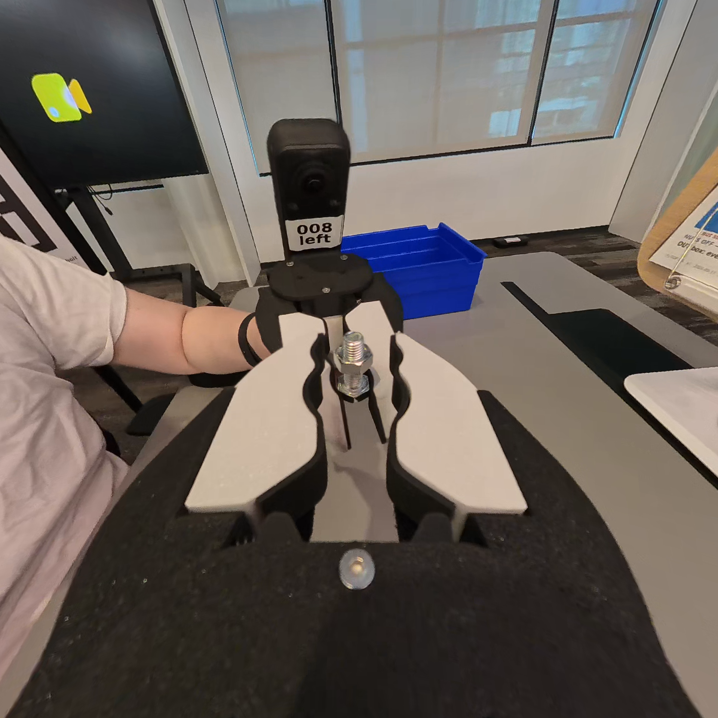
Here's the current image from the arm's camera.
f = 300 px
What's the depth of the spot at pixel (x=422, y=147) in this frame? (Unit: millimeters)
2495 mm.
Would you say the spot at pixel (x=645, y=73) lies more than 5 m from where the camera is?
No.
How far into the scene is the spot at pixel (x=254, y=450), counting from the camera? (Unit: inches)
2.9 in.
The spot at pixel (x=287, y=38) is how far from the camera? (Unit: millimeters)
2061 mm.
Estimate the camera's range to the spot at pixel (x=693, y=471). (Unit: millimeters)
279 mm.
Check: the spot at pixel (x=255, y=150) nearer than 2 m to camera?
No.
